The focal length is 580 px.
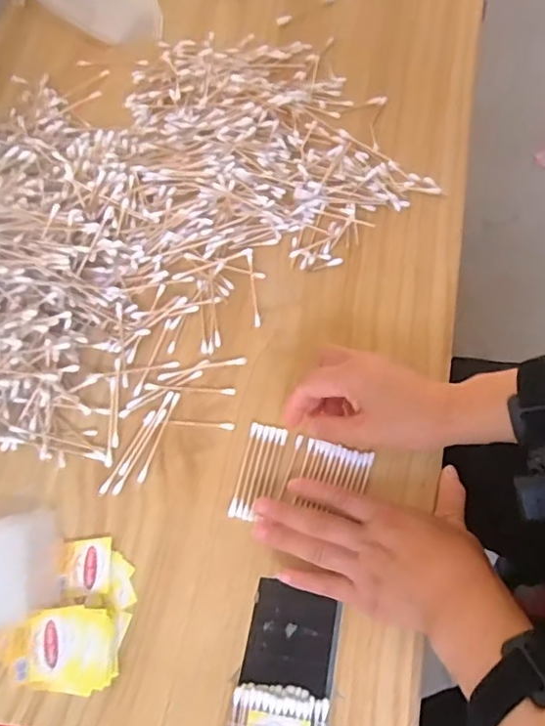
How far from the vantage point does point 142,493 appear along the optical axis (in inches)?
17.91

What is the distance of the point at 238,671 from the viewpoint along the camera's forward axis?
0.387m

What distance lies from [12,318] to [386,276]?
11.56 inches

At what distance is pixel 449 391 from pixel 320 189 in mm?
260

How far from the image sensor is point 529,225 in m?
1.108

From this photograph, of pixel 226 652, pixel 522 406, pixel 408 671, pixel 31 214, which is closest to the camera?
pixel 522 406

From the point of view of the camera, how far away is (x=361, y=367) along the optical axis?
38.9 cm

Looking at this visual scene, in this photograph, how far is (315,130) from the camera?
1.888 feet

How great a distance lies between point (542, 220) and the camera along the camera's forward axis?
43.66 inches

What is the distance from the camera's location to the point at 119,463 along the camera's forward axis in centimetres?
46.8

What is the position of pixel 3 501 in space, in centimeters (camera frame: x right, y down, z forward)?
(-19.4, 10.6, 47.6)

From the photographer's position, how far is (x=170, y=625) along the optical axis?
0.415m

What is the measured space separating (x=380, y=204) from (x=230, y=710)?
41.7 centimetres

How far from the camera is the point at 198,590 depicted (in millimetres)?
422

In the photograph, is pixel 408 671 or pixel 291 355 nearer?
pixel 408 671

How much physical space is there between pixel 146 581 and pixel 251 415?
0.140 metres

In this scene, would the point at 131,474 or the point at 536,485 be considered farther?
the point at 131,474

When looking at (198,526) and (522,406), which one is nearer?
(522,406)

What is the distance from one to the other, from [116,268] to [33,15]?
1.257 feet

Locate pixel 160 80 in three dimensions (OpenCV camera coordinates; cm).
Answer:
(-10.4, -28.3, 63.0)

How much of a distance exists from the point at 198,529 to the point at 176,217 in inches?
10.78

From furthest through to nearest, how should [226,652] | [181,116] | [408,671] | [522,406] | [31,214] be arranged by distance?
1. [181,116]
2. [31,214]
3. [226,652]
4. [408,671]
5. [522,406]

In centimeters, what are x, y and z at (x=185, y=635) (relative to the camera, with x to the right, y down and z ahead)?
(-5.6, 19.0, 41.1)
